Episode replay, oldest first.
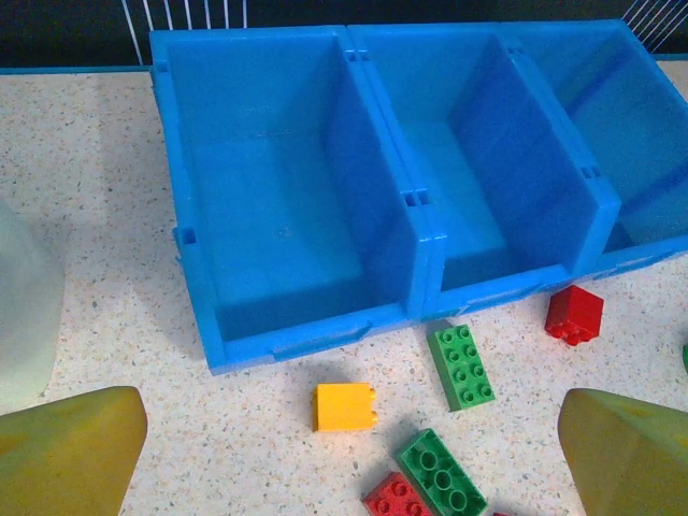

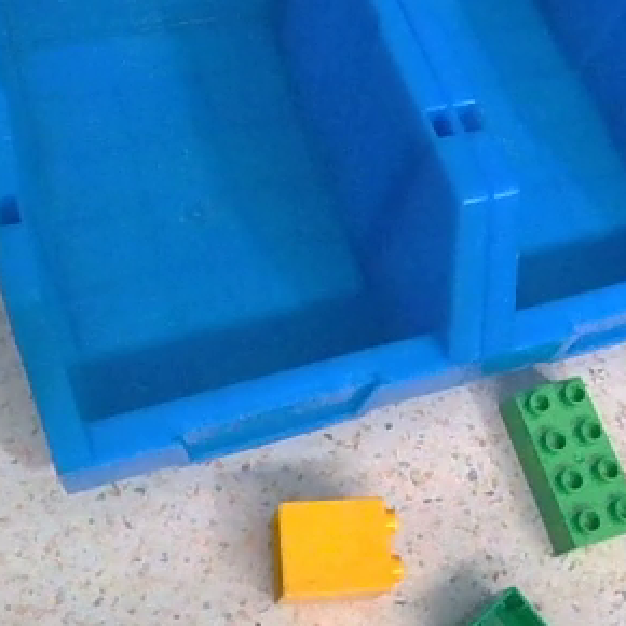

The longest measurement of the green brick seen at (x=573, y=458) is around 63mm.
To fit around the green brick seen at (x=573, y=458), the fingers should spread 36mm.
